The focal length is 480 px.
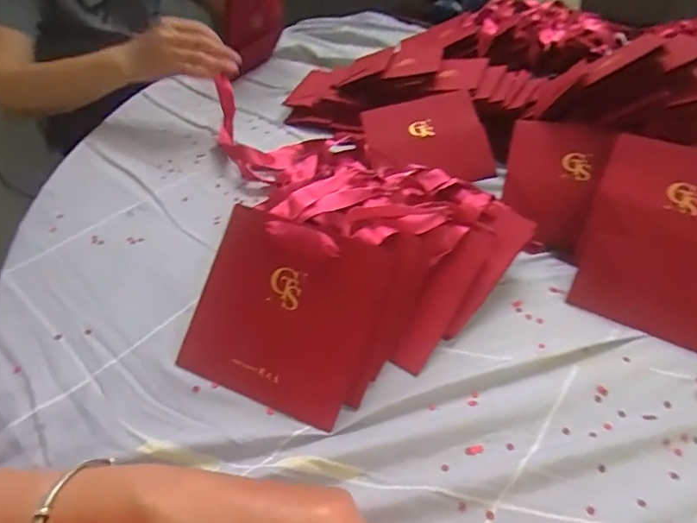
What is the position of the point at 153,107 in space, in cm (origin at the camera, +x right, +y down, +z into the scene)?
(-30.2, -23.8, 75.8)

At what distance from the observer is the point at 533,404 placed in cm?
36.3

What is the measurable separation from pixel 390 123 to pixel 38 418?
48.4 cm

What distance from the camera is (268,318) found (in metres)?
0.372

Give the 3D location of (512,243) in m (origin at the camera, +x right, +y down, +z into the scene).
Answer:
(0.154, -0.016, 0.447)

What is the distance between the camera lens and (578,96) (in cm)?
51.4

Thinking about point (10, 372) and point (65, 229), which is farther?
point (65, 229)

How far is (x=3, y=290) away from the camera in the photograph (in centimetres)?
45.4

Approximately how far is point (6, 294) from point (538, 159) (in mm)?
539

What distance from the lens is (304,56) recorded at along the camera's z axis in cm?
89.3

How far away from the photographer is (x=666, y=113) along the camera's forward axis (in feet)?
1.591

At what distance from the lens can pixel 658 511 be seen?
12.09 inches

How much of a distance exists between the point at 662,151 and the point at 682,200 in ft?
0.187

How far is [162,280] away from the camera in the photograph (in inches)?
18.07

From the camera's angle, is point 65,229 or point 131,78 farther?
point 131,78

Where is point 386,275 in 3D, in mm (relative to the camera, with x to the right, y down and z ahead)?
(28, 10, 349)

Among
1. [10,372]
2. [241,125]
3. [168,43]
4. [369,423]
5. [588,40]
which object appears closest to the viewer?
[369,423]

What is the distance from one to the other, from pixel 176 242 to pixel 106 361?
0.478 ft

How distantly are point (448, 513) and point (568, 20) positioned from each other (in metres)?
0.952

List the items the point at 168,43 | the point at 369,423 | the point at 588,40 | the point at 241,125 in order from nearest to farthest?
the point at 369,423
the point at 168,43
the point at 241,125
the point at 588,40

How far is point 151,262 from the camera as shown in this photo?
480 mm

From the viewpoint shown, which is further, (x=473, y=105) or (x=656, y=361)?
(x=473, y=105)

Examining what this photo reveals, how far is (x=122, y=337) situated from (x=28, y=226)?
8.56 inches
